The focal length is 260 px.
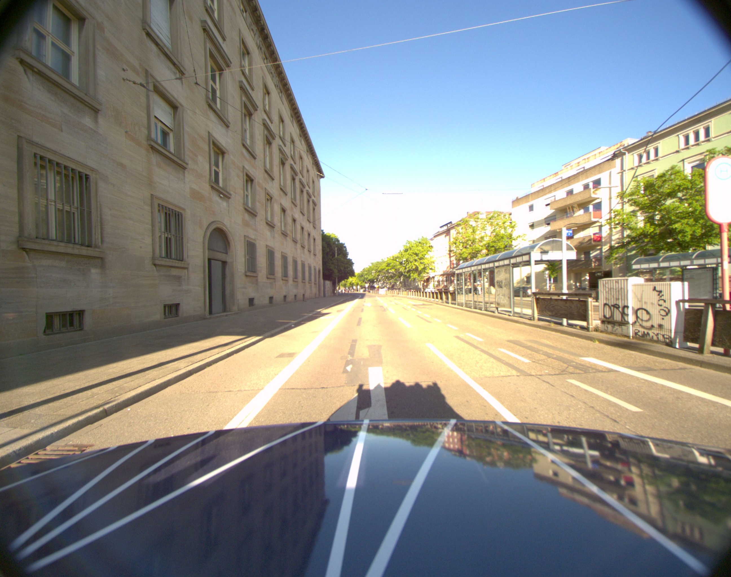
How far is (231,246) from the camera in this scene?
1399 centimetres

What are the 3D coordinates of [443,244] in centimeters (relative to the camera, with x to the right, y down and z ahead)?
(1950, -1194, 6571)

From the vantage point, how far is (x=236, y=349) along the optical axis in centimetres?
708

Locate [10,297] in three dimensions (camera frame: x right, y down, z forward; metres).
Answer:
(-7.42, 0.12, 5.35)

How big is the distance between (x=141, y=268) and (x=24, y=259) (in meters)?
2.91

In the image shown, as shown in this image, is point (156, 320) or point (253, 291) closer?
point (156, 320)

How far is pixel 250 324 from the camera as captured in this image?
1133 centimetres

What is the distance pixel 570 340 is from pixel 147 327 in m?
13.1

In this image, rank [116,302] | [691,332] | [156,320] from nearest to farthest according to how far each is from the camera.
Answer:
[691,332]
[116,302]
[156,320]

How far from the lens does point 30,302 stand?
567 cm

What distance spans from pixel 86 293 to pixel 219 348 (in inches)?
145

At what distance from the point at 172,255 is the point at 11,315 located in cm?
514

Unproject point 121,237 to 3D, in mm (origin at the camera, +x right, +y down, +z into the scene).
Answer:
(-7434, -1620, 7766)

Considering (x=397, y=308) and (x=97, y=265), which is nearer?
(x=97, y=265)

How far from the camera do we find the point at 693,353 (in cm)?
519

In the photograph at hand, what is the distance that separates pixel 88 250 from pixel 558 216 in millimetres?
45109

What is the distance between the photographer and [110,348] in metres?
6.77

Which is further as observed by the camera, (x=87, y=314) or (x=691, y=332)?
(x=87, y=314)

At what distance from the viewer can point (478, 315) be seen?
13119mm

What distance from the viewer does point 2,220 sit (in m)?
5.25

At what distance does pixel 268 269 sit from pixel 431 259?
50267 mm

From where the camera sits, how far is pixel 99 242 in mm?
7188

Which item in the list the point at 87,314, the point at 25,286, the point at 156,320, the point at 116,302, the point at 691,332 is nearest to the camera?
the point at 691,332
